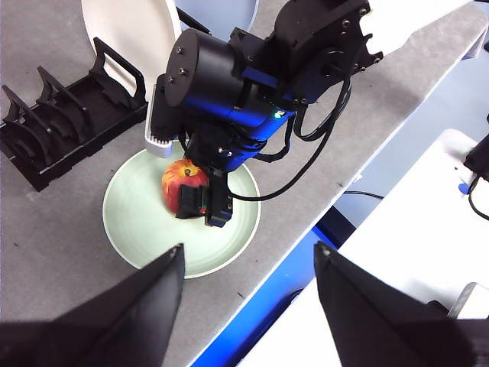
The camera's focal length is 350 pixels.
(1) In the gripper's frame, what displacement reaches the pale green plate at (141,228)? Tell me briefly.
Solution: Move 0.141 m left, 0.141 m down and 0.287 m forward.
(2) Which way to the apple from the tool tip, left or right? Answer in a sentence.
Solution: The side of the gripper that the apple is on is the left.
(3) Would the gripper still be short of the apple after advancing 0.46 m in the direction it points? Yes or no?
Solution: No.
